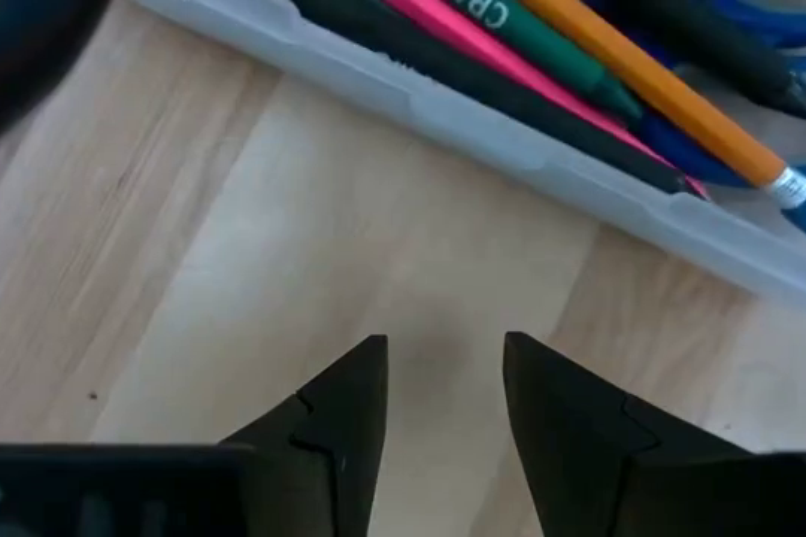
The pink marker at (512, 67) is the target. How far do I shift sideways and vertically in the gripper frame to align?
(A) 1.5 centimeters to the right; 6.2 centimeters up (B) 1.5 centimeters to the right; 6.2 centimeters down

A

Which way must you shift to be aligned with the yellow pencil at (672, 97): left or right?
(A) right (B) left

A

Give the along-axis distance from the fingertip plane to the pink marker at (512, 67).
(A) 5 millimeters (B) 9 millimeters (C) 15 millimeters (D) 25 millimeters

D

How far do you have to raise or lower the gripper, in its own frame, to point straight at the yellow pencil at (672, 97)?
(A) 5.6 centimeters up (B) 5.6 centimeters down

A

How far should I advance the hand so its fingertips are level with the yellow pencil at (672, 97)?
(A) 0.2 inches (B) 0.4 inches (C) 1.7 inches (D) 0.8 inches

D

